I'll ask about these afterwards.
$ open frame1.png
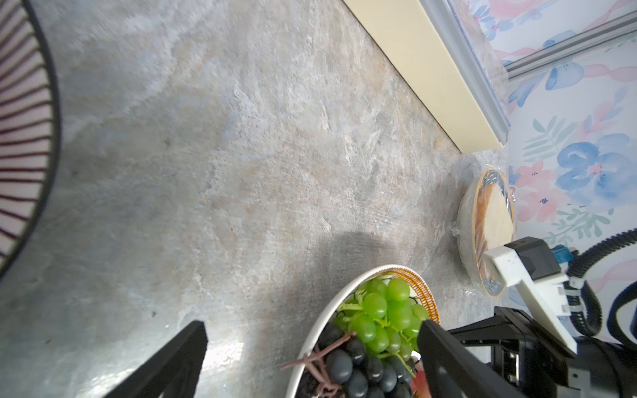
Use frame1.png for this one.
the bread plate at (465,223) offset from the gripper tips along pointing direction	22 cm
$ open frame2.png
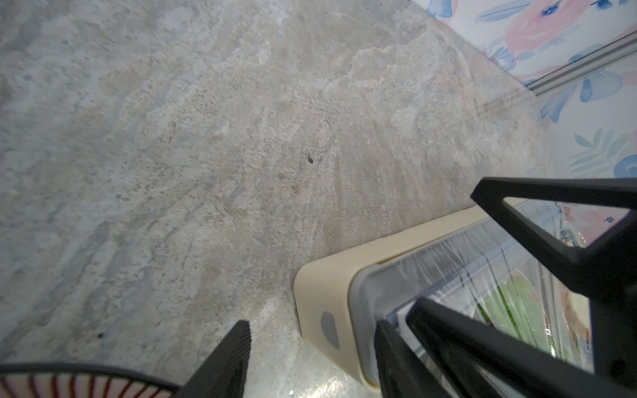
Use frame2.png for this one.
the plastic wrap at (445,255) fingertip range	9 cm
